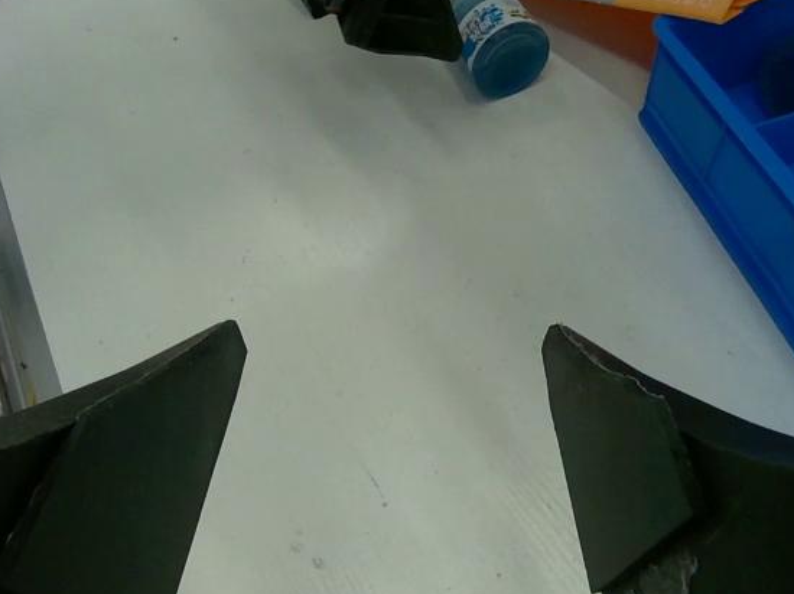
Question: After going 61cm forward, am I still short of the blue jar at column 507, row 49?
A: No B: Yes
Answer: A

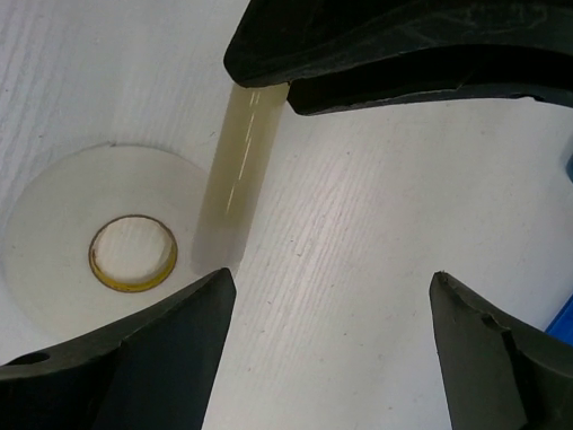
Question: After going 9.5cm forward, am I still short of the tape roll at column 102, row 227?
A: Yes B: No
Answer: B

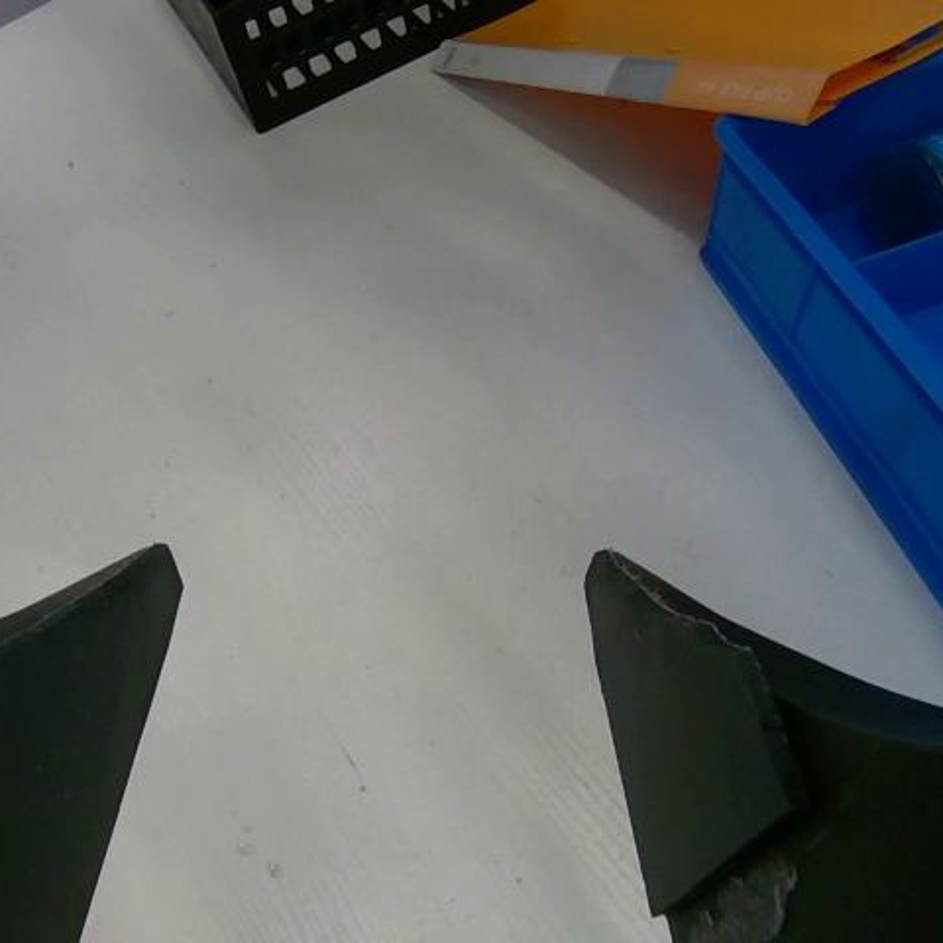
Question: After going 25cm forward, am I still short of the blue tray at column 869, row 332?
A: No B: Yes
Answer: A

